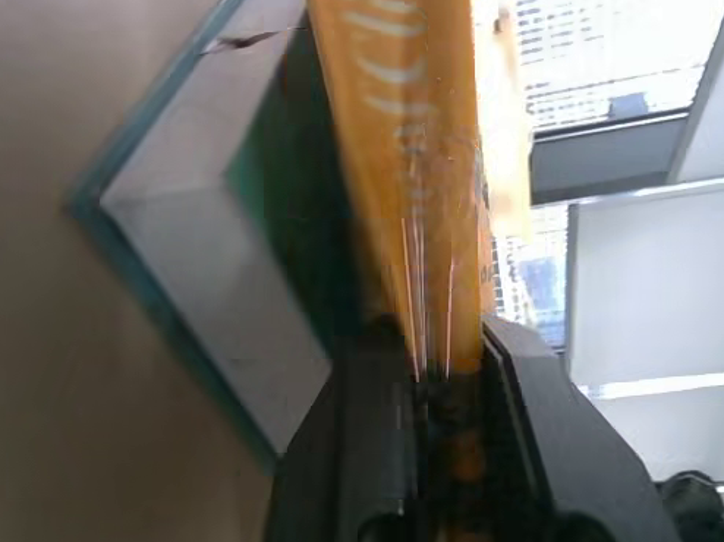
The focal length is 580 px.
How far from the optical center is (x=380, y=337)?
3.08 inches

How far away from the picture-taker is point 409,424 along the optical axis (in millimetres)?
64

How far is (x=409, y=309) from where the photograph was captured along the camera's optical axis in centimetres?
8.1

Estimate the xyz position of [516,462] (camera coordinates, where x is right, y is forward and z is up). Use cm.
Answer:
(1.8, 6.4, -2.2)

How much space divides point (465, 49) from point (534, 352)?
4.5 centimetres

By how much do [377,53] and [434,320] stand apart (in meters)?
0.039

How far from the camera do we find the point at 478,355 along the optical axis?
81 mm

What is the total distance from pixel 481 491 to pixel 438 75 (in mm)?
59

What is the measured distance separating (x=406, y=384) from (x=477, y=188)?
0.031 metres

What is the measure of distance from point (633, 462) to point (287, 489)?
38 mm

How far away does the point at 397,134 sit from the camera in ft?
0.273

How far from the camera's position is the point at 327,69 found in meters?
0.087

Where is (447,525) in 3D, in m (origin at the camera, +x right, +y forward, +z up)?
(0.012, 0.080, -0.036)

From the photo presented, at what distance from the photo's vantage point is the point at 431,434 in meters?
0.079

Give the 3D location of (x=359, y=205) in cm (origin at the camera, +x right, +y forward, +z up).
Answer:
(0.0, 8.5, 1.0)

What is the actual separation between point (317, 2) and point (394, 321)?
0.048 metres

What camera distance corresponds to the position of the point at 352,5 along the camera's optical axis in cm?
8.4

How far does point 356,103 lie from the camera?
8.5cm
